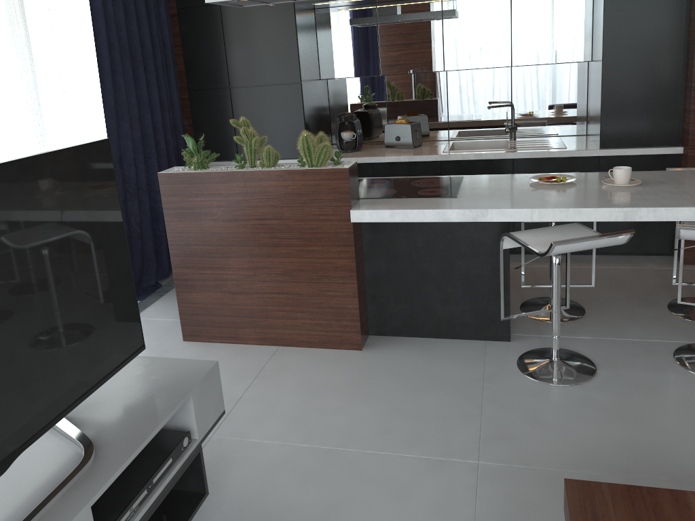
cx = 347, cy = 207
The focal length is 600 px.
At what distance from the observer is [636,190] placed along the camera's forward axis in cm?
285

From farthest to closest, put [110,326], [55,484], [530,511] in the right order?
[530,511]
[110,326]
[55,484]

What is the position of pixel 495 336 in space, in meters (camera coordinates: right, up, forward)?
(0.76, -0.67, 3.09)

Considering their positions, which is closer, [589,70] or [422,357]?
[422,357]

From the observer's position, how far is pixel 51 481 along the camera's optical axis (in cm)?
149

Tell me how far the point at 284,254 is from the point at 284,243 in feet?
0.21

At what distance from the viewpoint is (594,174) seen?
3.26 meters

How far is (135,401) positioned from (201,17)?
10.9 feet

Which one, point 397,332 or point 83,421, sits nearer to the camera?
point 83,421

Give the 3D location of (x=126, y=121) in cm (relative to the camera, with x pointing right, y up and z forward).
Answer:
(-146, 57, 396)

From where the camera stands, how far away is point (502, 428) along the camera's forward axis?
2.38m

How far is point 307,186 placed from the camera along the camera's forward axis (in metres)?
2.95

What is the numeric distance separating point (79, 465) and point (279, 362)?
5.13 ft

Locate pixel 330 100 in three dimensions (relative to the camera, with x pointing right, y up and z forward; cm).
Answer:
(-14, 90, 506)

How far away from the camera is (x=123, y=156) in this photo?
3.99 m

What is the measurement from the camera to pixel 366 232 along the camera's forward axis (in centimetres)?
312

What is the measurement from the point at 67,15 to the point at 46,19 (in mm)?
168

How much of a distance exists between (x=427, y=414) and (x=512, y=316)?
70 centimetres

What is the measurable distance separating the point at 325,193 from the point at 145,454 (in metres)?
1.49

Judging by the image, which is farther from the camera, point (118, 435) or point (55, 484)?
point (118, 435)

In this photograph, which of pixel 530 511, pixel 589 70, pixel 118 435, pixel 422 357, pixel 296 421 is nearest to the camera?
pixel 118 435

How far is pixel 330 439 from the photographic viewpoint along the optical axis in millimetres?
2397

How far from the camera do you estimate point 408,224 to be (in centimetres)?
306
